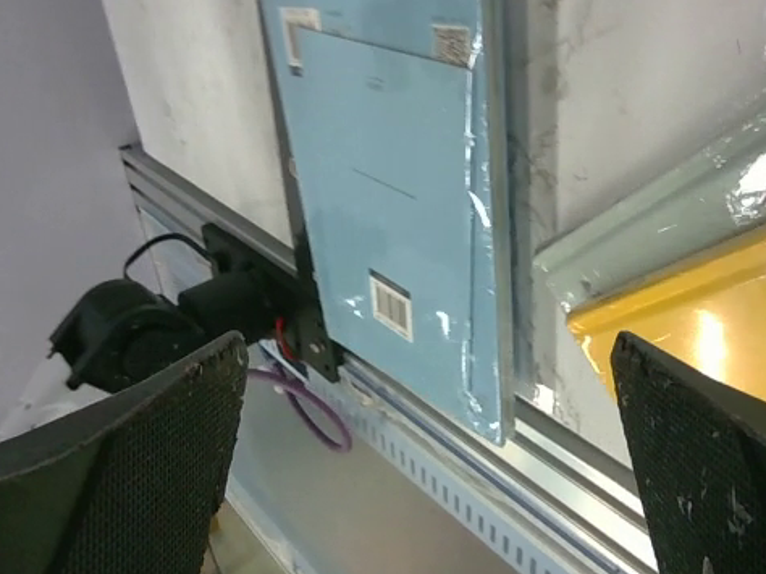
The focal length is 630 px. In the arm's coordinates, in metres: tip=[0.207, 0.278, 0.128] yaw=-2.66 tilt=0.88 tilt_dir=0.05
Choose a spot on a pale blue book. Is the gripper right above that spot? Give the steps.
Pale blue book: pixel (385, 57)
Where the gripper would land: (651, 215)
Error right in the picture ≈ -0.120 m
Error up in the picture ≈ 0.032 m
Picture right, in the arm's axes = (cos(yaw), sin(yaw)) = (cos(-2.66), sin(-2.66)) = (-0.886, -0.463)
Picture up, in the arm's axes = (-sin(yaw), cos(yaw)) = (0.463, -0.886)
Move = error right × picture right + error up × picture up = -0.120 × (-0.886, -0.463) + 0.032 × (0.463, -0.886) = (0.121, 0.027) m
New position = tip + move = (0.207, 0.278) + (0.121, 0.027) = (0.328, 0.305) m
Distance to move = √(0.121² + 0.027²) = 0.124 m
Lined up (within 0.02 m)? 0.124 ≥ 0.02, so no
